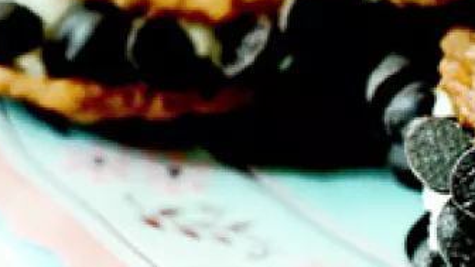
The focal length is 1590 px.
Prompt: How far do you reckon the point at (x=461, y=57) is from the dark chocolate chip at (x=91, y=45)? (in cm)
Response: Approximately 5.9 centimetres.

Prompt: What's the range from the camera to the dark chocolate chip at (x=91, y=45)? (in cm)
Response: Approximately 24.6 centimetres.

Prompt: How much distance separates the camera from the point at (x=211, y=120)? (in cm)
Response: Approximately 26.5 centimetres.

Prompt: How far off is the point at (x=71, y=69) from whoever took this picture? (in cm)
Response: Approximately 25.0 centimetres.

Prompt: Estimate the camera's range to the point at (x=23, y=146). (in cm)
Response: Approximately 26.0 centimetres.

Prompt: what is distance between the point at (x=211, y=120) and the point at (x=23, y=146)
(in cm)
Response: Approximately 3.1 centimetres.

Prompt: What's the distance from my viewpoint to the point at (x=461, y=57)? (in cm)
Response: Approximately 22.7 centimetres.

